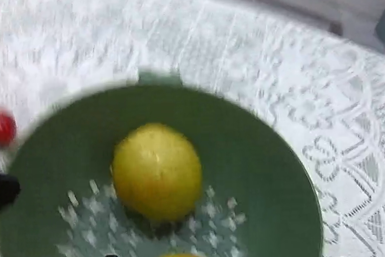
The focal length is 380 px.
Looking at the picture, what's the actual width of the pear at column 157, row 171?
The breadth of the pear at column 157, row 171 is about 66 millimeters.
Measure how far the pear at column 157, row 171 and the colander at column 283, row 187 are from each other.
The distance separating the pear at column 157, row 171 and the colander at column 283, row 187 is roughly 88 millimeters.
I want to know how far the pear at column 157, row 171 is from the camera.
The camera is separated from the pear at column 157, row 171 by 251 millimeters.
